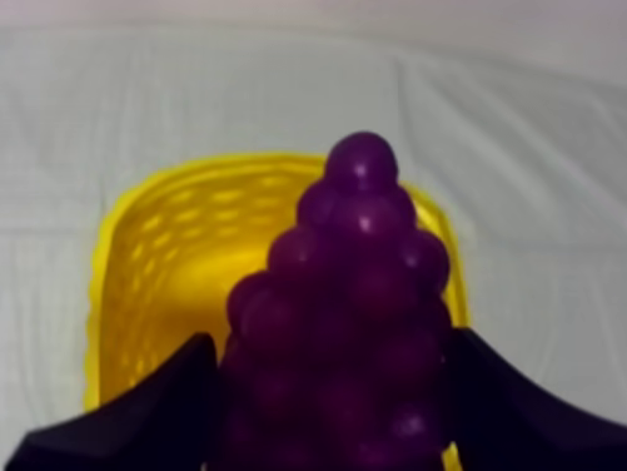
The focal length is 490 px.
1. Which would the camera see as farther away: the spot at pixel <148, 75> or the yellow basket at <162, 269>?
spot at pixel <148, 75>
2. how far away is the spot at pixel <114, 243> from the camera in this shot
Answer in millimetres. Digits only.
213
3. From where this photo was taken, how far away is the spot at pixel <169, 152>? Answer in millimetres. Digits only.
351
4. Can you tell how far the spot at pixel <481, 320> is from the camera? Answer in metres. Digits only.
0.343
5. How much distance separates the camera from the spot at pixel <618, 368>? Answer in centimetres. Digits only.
34.6
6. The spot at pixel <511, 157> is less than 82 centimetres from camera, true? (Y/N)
Y
